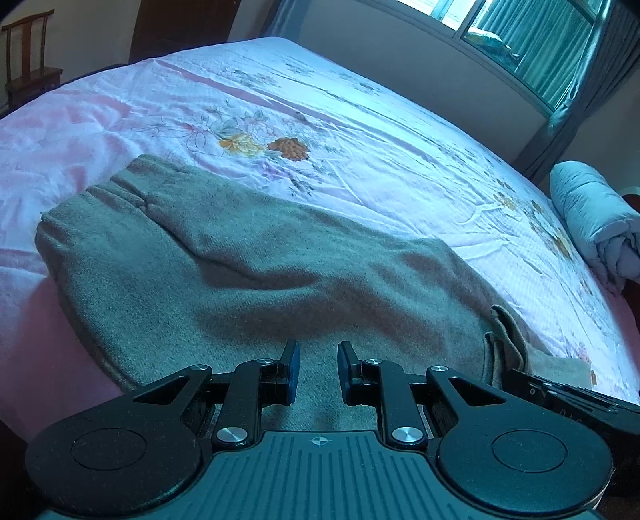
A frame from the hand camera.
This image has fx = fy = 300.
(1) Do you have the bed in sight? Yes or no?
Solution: Yes
